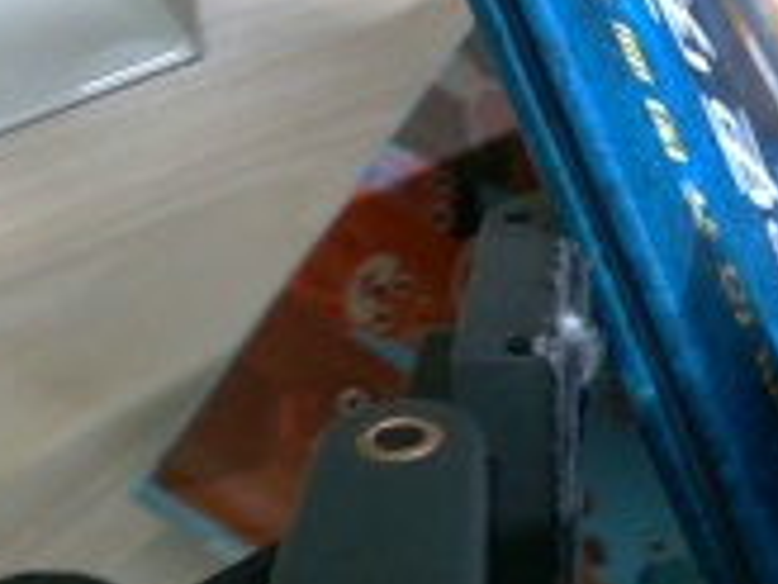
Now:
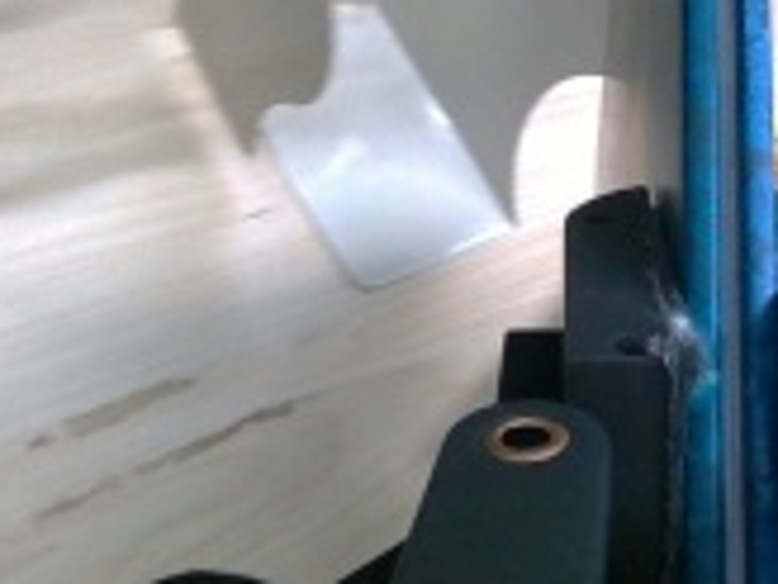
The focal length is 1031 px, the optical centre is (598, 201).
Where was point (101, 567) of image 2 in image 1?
out of view
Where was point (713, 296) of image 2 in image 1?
moved
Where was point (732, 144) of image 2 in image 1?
moved
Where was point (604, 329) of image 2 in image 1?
on the gripper
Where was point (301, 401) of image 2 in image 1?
out of view
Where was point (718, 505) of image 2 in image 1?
moved
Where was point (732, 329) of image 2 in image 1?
moved
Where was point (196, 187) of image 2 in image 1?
out of view
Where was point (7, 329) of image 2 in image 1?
out of view
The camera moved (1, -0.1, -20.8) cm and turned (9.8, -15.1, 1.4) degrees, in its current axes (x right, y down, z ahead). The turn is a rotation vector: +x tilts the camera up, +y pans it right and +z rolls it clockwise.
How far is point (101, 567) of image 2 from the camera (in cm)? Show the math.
In image 1: out of view, so can't triangulate
Depth ≈ 33.7 cm
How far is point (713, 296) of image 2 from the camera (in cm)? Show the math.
In image 1: it moved, so can't triangulate
Depth ≈ 8.6 cm
